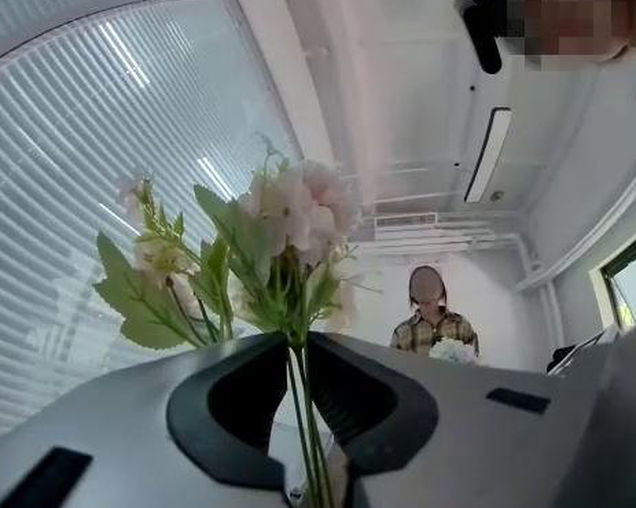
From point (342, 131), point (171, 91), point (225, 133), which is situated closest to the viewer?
point (171, 91)

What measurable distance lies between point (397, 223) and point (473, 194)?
1065 mm

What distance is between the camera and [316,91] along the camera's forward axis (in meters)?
1.78

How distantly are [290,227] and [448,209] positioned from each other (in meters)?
3.68

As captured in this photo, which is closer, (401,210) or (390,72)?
(390,72)

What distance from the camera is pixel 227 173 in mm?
595

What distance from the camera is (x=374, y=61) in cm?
145.0

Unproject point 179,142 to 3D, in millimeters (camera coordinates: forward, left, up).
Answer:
(396, 335, 272)

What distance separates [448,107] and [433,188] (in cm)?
122.0

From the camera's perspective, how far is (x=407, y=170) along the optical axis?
2585mm

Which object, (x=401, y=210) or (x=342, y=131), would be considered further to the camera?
(x=401, y=210)

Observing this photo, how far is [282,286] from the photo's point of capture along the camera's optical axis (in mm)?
108

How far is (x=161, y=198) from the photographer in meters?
0.36

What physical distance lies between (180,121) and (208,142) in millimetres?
110

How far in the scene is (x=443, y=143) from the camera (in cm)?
215.4

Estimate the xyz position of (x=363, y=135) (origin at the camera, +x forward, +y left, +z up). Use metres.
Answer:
(2.207, -0.561, 1.389)

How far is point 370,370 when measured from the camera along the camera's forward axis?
2.75 inches

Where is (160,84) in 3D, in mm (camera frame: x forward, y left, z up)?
(308, 362, 395)

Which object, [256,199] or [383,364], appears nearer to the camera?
[383,364]

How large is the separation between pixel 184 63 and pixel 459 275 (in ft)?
12.33

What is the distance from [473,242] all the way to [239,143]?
337.0 cm

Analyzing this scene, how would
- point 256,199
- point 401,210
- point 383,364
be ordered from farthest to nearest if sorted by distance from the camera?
point 401,210, point 256,199, point 383,364

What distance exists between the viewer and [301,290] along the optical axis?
0.11m
